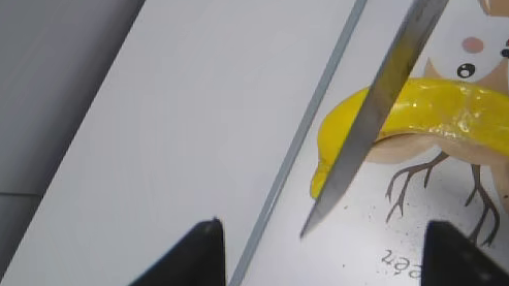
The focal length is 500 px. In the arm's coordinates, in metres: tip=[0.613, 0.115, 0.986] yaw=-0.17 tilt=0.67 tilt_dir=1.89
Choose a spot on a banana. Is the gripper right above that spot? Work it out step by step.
Banana: at (439, 107)
Spot straight below the gripper: (436, 249)
Gap right in the image ~ 0.010 m
Gap up in the image ~ 0.080 m
Image right, in the arm's axes = (cos(yaw), sin(yaw)) = (cos(-0.17), sin(-0.17)) = (0.986, -0.169)
Image up, in the arm's axes = (-sin(yaw), cos(yaw)) = (0.169, 0.986)
Move = gap right * image right + gap up * image up = 0.010 * (0.986, -0.169) + 0.080 * (0.169, 0.986) = (0.023, 0.077) m
New position = tip + move = (0.613, 0.115) + (0.023, 0.077) = (0.636, 0.192) m
Length of the move = sqrt(0.023**2 + 0.077**2) = 0.080 m
Lined up (within 0.02 m)? 0.080 >= 0.02, so no
